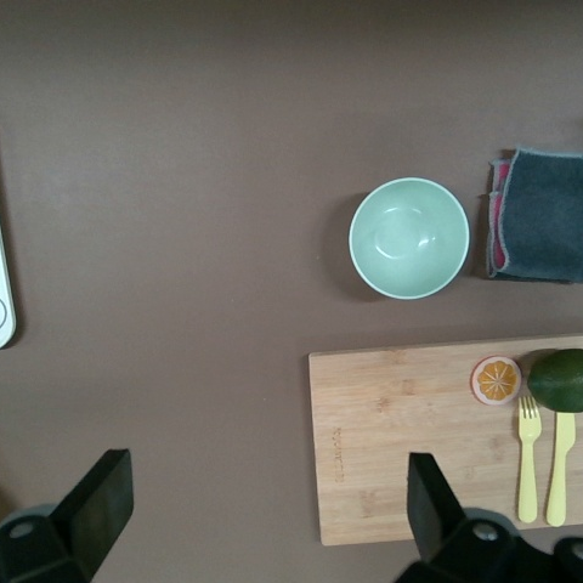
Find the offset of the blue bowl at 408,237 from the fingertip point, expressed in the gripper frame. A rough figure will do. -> 125 millimeters to the right, 80 millimeters up, 353 millimeters forward
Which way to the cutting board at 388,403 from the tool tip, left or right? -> right
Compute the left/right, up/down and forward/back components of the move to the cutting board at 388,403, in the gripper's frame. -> 108 millimeters to the right, 108 millimeters down, 360 millimeters forward
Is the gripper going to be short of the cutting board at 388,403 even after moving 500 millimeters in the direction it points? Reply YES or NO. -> NO
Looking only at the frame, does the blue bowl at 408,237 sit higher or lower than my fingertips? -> higher
